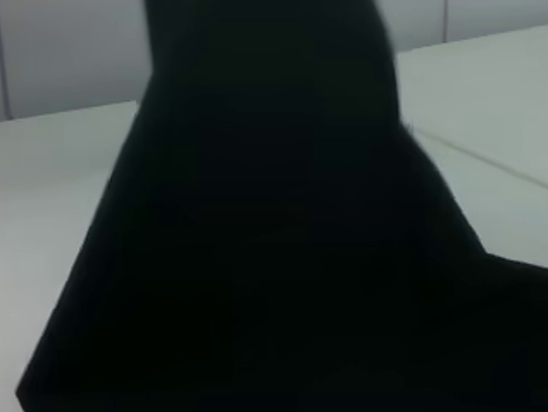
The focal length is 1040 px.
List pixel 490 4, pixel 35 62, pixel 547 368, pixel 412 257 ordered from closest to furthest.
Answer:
pixel 547 368
pixel 412 257
pixel 35 62
pixel 490 4

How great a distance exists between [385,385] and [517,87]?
0.43m

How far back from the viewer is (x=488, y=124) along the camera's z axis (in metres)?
0.69

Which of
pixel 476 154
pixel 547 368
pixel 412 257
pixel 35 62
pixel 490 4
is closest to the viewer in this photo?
pixel 547 368

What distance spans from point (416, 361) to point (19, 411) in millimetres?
152

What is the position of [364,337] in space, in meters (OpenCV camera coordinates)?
(0.037, 0.053, 0.429)

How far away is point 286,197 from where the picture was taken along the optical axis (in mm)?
436

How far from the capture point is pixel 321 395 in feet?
1.29

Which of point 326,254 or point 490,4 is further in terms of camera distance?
point 490,4

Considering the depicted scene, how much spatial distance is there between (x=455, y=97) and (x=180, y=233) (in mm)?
382

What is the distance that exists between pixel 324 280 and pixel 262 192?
0.05 metres

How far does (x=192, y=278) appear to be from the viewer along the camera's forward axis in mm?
432

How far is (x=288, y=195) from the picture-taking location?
1.430 feet

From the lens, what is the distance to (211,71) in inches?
15.94

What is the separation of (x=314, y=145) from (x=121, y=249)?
8.9cm

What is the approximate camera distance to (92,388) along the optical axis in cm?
40.7

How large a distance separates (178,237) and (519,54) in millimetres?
517

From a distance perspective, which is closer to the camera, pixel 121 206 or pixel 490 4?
pixel 121 206

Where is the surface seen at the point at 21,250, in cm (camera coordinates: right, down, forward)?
(-12.7, 2.2, 53.7)

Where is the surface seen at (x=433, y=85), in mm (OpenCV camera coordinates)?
(121, -92, 785)

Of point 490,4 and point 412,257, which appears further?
point 490,4

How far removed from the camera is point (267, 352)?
0.42 m

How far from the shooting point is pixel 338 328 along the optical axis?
0.44 metres
